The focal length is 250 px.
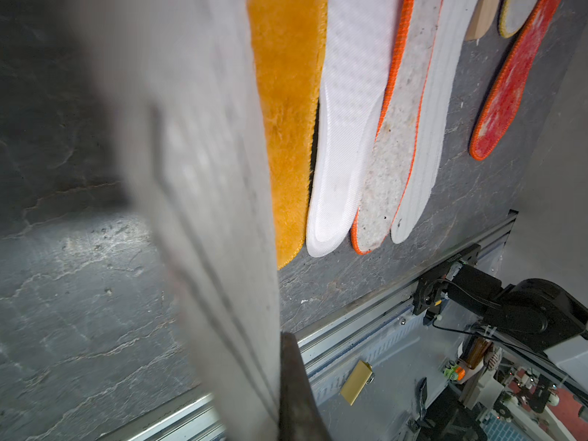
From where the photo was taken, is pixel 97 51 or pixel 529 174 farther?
pixel 529 174

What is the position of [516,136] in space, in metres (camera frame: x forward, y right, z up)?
(0.423, 0.363, 0.131)

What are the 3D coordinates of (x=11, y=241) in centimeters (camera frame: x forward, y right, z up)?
(9.8, -12.0, -0.8)

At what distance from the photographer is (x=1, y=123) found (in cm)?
8.4

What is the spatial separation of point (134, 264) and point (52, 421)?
0.10m

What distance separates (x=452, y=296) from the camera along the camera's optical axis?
42.6 cm

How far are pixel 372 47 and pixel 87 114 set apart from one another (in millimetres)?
171

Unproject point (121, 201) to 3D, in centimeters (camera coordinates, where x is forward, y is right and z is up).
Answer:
(11.6, -8.5, 0.9)

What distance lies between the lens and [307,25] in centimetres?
13.0

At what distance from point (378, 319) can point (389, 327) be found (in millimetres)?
39

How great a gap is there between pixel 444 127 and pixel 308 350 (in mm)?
266

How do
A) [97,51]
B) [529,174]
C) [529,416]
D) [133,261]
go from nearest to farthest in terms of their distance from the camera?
[97,51]
[133,261]
[529,174]
[529,416]

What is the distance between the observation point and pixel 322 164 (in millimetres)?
175

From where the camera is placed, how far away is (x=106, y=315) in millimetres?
133

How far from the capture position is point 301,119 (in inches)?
5.81

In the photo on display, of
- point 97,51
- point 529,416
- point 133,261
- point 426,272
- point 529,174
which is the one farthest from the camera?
point 529,416

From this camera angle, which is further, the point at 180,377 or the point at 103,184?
the point at 180,377

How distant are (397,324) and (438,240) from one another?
0.13 metres

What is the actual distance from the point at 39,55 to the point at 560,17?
580mm

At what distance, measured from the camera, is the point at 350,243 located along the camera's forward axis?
248mm

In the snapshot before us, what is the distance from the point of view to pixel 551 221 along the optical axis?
573 millimetres

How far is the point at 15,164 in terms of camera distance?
0.295 feet

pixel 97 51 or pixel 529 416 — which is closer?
pixel 97 51
